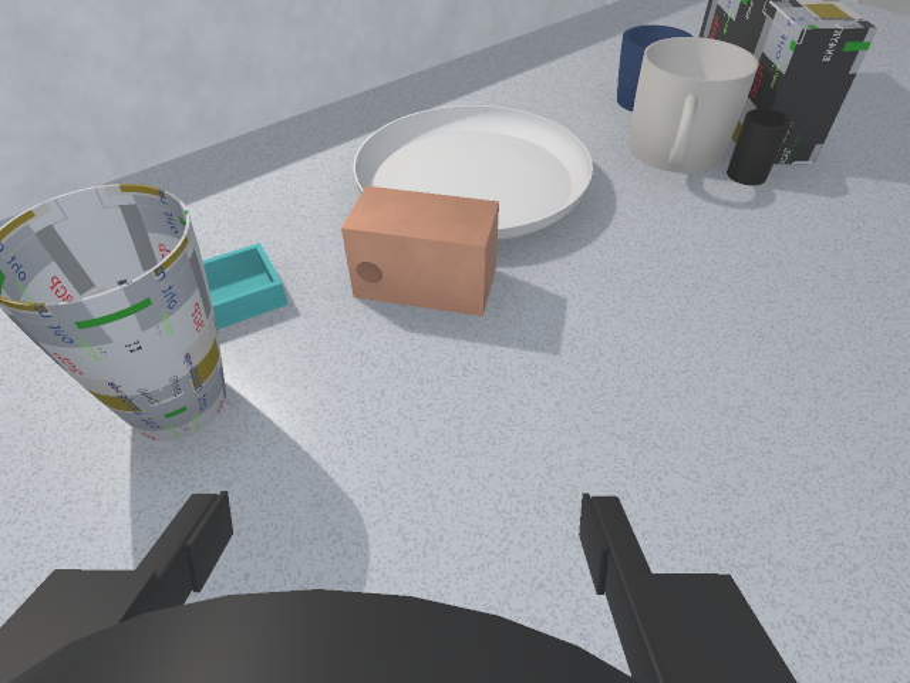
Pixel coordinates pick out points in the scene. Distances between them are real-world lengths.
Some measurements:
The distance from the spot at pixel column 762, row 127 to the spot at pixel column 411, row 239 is 322 mm.
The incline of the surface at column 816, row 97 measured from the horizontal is 90°.
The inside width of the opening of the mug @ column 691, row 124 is 91 mm.
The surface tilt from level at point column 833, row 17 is 0°.
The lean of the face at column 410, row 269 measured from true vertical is 0°.
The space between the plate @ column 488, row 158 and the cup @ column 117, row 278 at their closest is 168 mm.
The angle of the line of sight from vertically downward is 43°.
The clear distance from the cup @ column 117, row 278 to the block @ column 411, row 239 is 96 mm.
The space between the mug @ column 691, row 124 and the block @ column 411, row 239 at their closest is 181 mm.
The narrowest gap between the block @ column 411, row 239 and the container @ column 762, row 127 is 250 mm.
